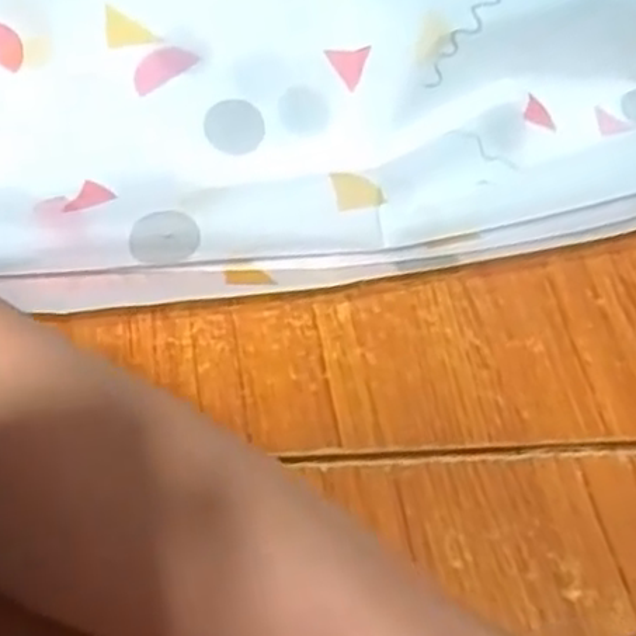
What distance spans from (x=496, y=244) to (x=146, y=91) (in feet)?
0.637

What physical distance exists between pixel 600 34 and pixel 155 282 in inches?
10.83

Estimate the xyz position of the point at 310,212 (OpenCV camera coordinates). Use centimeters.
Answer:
(-0.4, -5.0, 42.0)

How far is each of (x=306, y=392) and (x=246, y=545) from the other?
0.146 meters

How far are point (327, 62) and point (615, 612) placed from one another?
0.276 m

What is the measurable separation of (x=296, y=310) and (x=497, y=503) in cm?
11.6

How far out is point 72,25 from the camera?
17.63 inches

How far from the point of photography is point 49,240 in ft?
1.252

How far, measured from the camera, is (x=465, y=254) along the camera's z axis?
1.495 feet

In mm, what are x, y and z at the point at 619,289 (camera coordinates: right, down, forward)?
(145, -17, 470)

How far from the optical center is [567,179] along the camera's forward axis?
19.08 inches

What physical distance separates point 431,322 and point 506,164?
0.329ft

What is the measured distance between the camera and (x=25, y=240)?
0.383m

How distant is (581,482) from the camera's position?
413 mm

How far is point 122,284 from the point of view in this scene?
421 millimetres

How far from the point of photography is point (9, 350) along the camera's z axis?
0.253 meters

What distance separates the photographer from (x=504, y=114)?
490mm

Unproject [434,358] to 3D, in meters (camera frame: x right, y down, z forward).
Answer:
(0.051, 0.016, 0.430)
